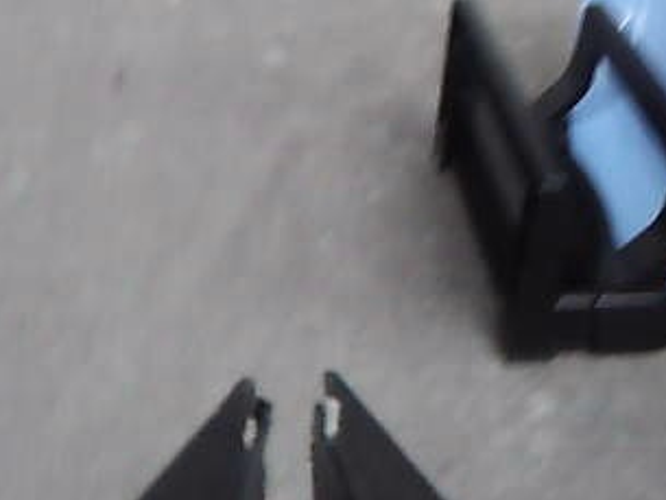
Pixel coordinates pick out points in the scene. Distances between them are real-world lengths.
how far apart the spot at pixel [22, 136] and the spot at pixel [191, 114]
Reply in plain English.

About 7.5 centimetres.

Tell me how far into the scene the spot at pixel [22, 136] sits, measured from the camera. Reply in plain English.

It's about 43.4 centimetres away.

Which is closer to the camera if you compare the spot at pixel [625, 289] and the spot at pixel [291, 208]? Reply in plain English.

The closer one is the spot at pixel [625, 289].

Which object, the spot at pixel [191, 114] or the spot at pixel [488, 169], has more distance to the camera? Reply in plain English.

It would be the spot at pixel [191, 114].

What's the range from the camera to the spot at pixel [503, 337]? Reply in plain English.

About 35.0 centimetres.

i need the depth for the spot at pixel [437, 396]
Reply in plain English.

I'd say 33.4 centimetres.

